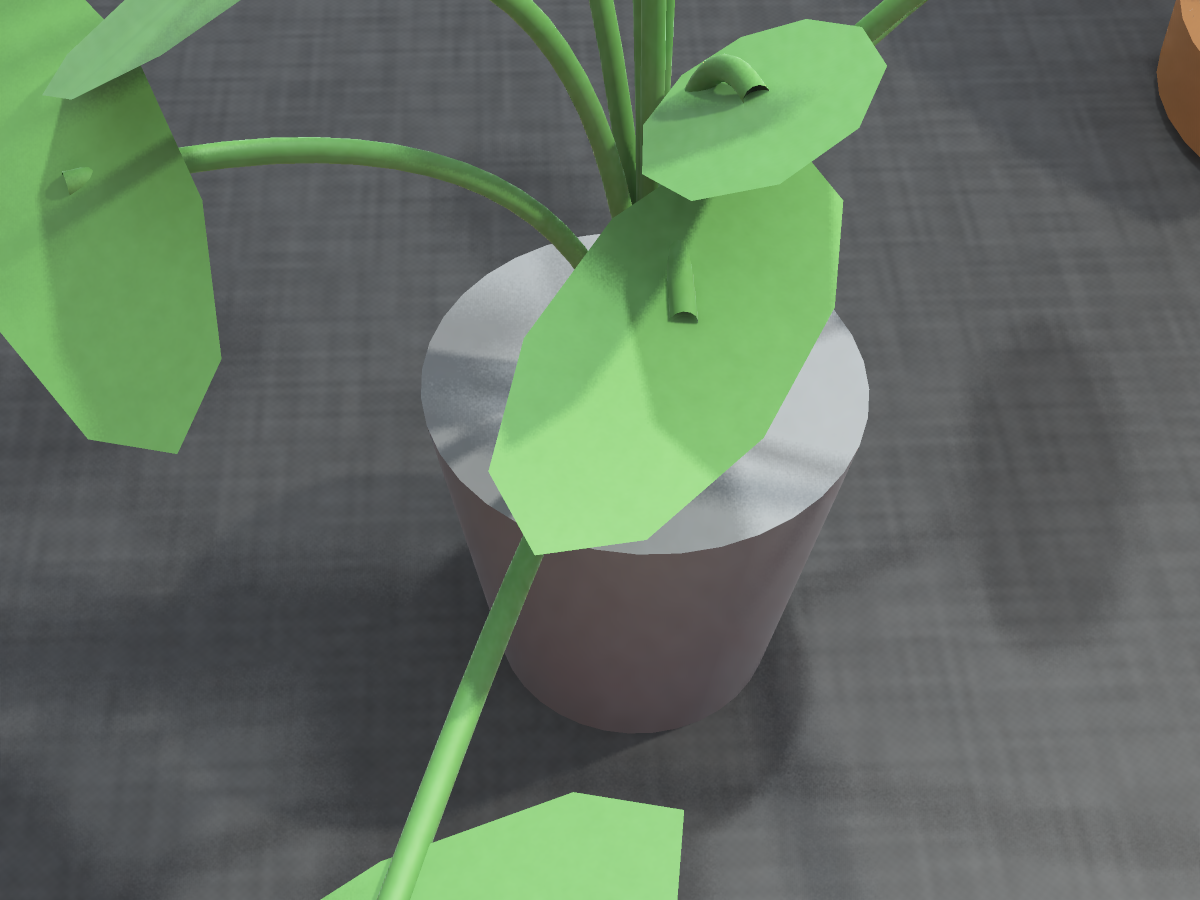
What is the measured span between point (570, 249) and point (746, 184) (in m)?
0.10

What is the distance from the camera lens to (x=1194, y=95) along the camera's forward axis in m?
0.51

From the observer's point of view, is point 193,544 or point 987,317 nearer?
point 193,544

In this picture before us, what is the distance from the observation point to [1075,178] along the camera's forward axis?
1.677 feet

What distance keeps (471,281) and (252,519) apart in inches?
3.80

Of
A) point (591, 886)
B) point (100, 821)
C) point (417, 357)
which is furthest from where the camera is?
point (417, 357)

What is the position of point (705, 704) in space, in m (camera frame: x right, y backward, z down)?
(0.023, -0.379, 0.054)

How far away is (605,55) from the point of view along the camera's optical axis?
0.973 feet

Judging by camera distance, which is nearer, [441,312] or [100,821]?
[100,821]

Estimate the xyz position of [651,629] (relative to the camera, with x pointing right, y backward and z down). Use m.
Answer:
(0.010, -0.342, 0.035)

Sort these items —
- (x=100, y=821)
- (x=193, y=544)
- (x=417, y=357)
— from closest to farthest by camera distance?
(x=100, y=821)
(x=193, y=544)
(x=417, y=357)

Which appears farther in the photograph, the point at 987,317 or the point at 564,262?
the point at 987,317

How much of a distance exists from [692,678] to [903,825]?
54mm

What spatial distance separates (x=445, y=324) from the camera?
1.164 feet

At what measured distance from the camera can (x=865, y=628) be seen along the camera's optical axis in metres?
0.40

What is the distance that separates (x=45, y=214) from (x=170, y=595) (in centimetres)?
16.5

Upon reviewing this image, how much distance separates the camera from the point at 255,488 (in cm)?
42.8

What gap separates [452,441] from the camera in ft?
1.09

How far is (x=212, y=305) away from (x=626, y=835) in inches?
3.60

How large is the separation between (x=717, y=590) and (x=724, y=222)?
0.09 metres

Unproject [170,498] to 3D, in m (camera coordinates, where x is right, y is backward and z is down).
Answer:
(-0.103, -0.426, 0.012)

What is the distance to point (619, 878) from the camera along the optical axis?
0.21m

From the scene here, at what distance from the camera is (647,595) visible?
0.33 metres
